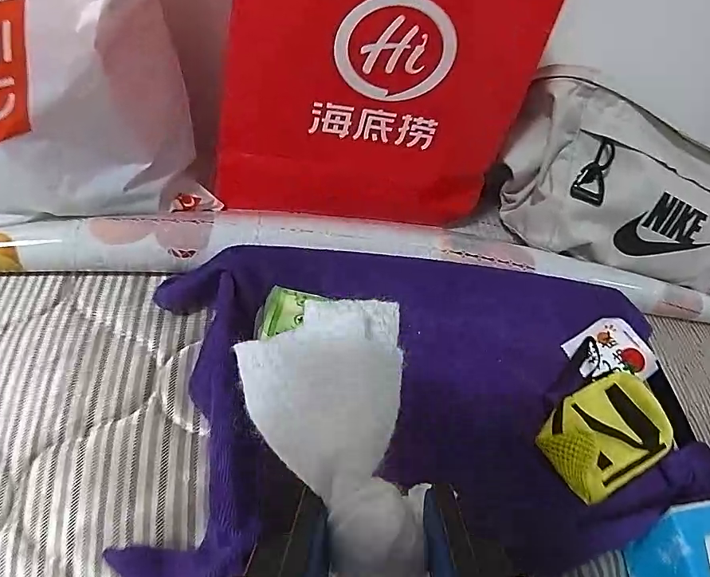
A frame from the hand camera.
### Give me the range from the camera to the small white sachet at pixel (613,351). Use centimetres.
It's 35.1 centimetres away.

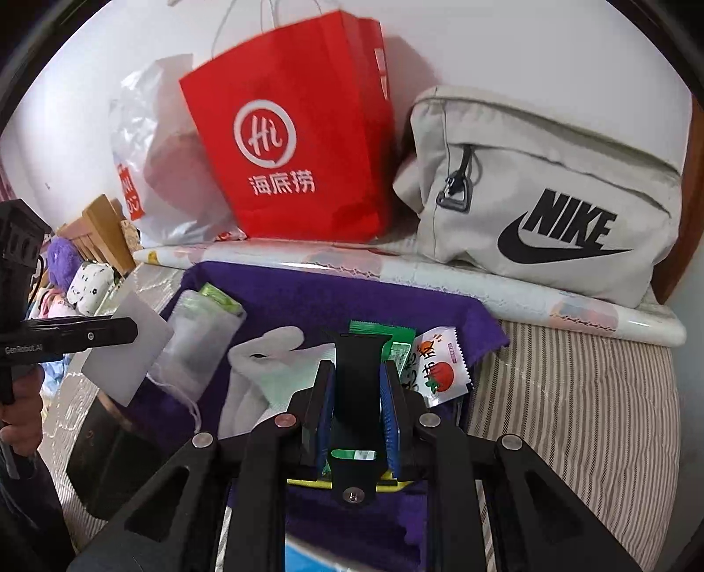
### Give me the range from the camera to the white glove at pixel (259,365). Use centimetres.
It's 19.1 centimetres away.

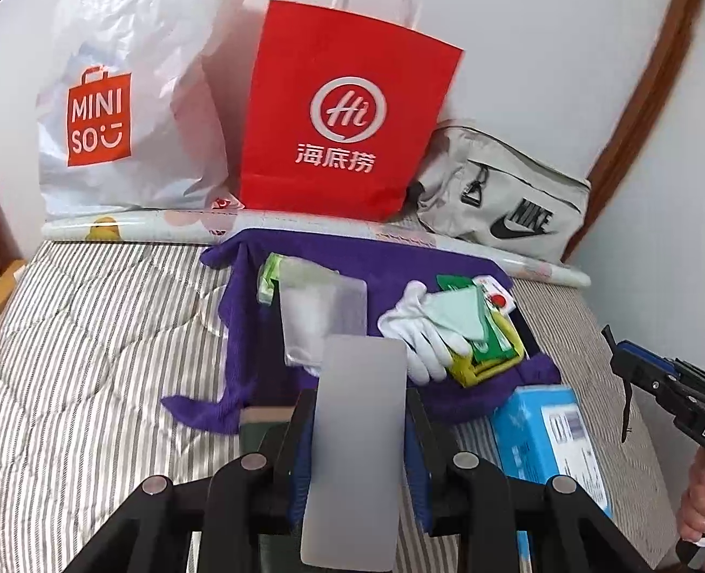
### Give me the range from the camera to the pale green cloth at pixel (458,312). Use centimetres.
It's 33.3 centimetres away.

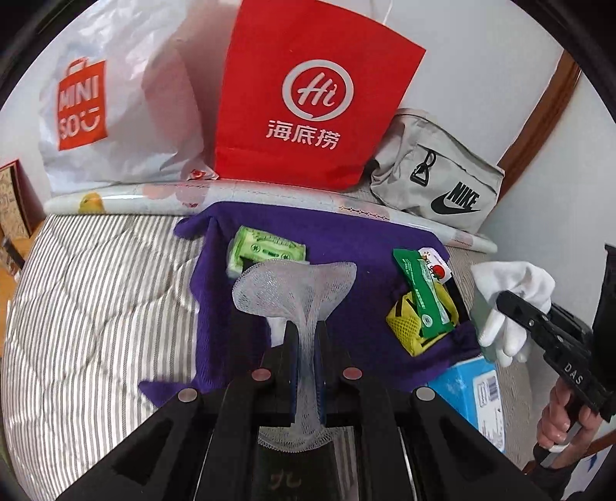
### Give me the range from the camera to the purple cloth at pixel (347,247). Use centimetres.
It's 29.9 centimetres away.

